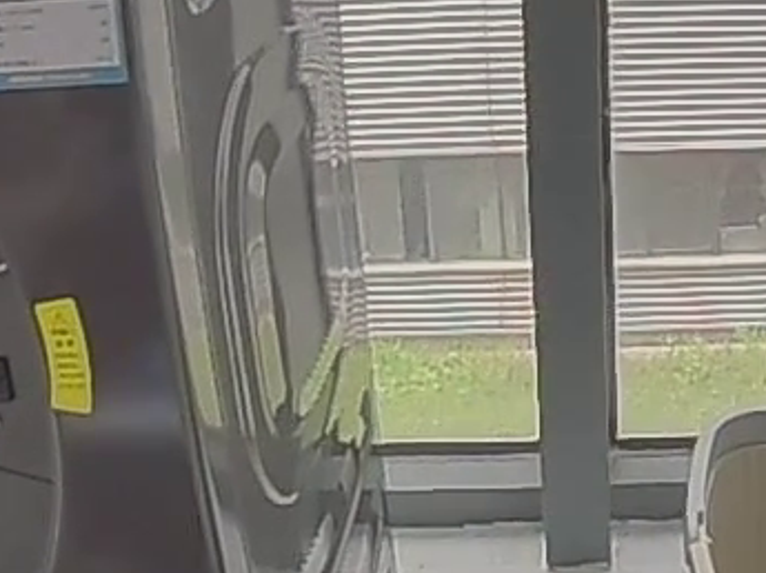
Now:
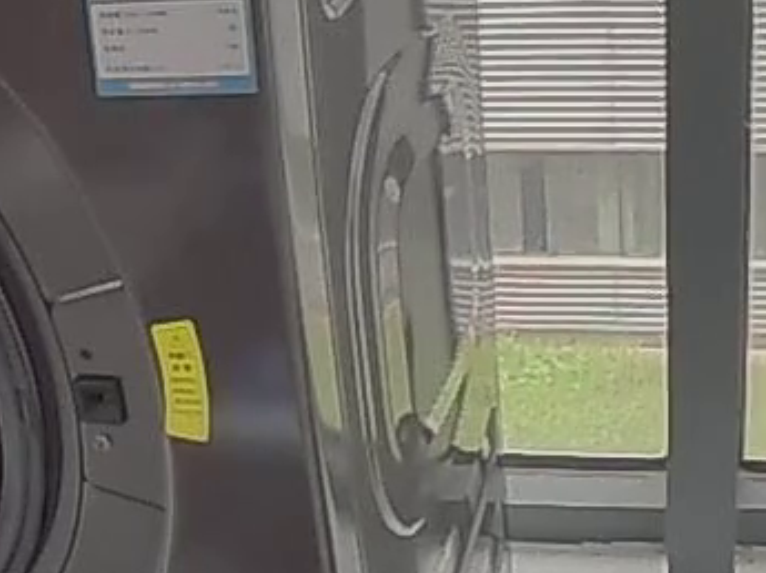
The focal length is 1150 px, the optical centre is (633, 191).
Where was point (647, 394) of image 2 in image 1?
[526, 386]
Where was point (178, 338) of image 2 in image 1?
[61, 316]
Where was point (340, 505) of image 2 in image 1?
[223, 498]
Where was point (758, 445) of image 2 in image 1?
[633, 425]
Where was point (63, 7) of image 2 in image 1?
out of view
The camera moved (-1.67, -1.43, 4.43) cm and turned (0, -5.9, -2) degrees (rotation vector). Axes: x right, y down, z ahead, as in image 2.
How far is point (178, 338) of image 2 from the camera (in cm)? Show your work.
Same point in image 1: (61, 316)
Lens distortion: too large to triangulate
Depth: about 45.8 cm
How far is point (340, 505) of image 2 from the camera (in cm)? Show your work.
Same point in image 1: (223, 498)
Lens distortion: too large to triangulate
Depth: about 50.0 cm
